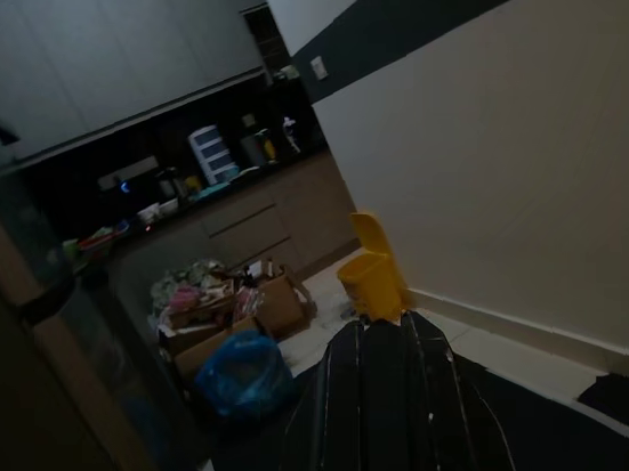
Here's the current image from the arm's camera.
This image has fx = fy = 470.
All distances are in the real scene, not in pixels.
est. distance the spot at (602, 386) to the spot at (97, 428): 100.0 centimetres
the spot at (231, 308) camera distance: 163.9 centimetres
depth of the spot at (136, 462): 75.8 centimetres
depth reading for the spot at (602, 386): 97.8 centimetres
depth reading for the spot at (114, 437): 74.6 centimetres
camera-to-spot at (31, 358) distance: 70.7 centimetres
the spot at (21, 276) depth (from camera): 75.8 centimetres
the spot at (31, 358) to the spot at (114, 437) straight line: 17.7 centimetres
